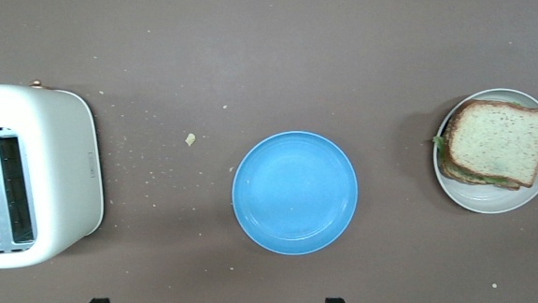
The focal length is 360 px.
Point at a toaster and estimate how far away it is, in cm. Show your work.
Position in the image: (21, 179)
Edge pixels: (11, 85), (30, 264)
Size in pixels = √((30 − 11)² + (264 − 85)²) = 180 px
Actual size ≈ 21.3 cm
Distance from the camera = focal length × actual size / size in pixels = 360 × 21.3 / 180 = 42.6 cm
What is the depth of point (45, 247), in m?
0.433
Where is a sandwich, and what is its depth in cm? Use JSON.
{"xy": [487, 145], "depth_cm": 53.6}
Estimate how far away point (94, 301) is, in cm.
14.8
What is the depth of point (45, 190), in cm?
42.7
